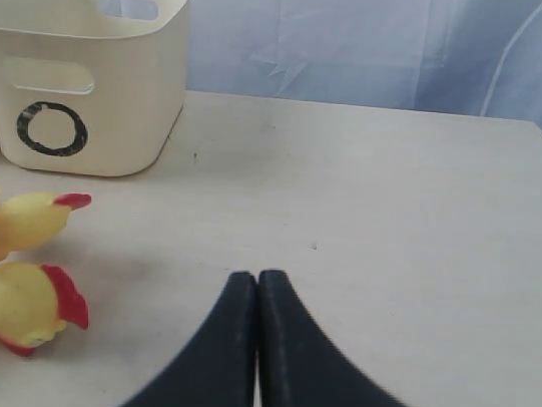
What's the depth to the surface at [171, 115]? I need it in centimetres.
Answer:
56.8 cm.
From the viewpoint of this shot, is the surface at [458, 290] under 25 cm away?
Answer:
No
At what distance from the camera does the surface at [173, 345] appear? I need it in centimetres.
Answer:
About 33.7 cm.
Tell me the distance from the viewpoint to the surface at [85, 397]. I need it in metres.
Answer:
0.302 m from the camera.
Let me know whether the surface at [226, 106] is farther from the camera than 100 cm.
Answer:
No
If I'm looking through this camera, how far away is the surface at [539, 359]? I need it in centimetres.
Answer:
Close to 35.6 cm.
